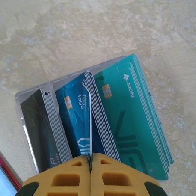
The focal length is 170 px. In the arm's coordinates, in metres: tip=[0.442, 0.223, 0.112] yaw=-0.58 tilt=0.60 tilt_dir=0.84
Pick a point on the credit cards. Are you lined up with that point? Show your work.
Credit cards: pixel (125, 116)
Where the gripper would land if it went straight down: (87, 151)
Offset right in the image ≈ 0.030 m
Offset up in the image ≈ 0.027 m
Image right, in the arm's axes = (cos(yaw), sin(yaw)) = (cos(-0.58), sin(-0.58)) = (0.836, -0.548)
Image up, in the arm's axes = (-sin(yaw), cos(yaw)) = (0.548, 0.836)
Move = offset right · image right + offset up · image up = 0.030 · (0.836, -0.548) + 0.027 · (0.548, 0.836) = (0.040, 0.006) m
Target = tip + move = (0.442, 0.223) + (0.040, 0.006) = (0.482, 0.229) m
Distance to move = √(0.040² + 0.006²) = 0.040 m
Lined up (within 0.02 m)? 0.040 ≥ 0.02, so no
